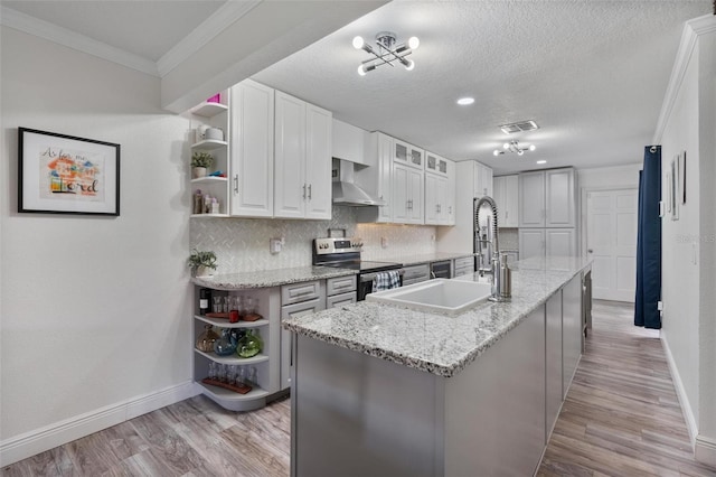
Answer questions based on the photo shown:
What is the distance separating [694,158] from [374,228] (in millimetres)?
3101

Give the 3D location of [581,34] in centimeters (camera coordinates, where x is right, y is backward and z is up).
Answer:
(130, -204, 119)

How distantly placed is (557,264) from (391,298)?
2384mm

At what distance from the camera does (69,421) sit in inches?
81.0

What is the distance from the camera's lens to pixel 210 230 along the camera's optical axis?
107 inches

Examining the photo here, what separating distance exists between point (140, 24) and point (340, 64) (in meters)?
1.19

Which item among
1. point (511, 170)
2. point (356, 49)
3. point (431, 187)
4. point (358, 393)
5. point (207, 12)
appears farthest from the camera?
point (511, 170)

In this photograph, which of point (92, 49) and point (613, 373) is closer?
point (92, 49)

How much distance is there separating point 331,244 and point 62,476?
258 cm

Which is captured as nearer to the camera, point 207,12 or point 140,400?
point 207,12

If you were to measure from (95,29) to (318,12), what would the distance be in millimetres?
1481

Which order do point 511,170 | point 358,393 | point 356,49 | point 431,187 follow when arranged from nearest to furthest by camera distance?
point 358,393 < point 356,49 < point 431,187 < point 511,170

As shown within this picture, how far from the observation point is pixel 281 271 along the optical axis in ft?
10.1

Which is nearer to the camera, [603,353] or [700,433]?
[700,433]

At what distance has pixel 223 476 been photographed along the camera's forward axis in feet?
5.72

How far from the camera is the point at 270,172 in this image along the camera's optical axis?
2.77m

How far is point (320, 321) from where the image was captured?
52.1 inches

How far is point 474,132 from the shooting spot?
13.3 ft

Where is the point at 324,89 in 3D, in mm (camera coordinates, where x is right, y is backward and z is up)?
(-267, -2828, 1210)

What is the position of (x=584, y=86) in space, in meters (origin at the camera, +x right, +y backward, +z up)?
(1.79, -2.76, 1.20)

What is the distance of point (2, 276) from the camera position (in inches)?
72.3

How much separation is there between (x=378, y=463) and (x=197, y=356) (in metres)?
2.05

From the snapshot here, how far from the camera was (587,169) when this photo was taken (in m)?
6.15
